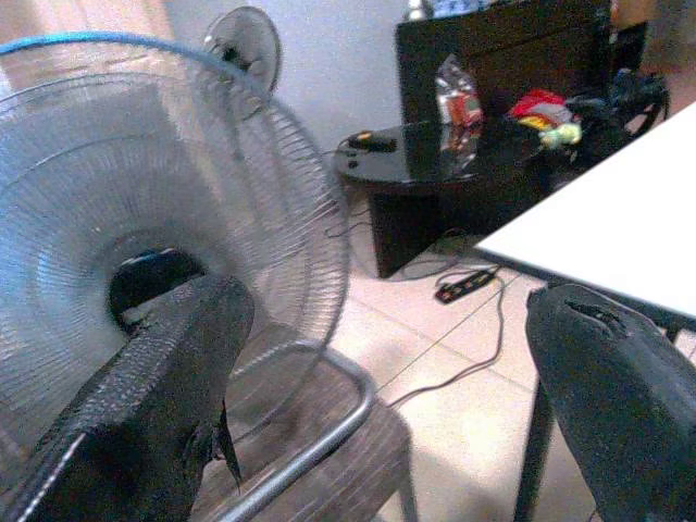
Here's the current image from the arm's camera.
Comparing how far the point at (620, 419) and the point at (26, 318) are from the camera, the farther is the point at (26, 318).
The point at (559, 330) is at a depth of 3 in.
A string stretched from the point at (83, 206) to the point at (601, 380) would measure 15 in.
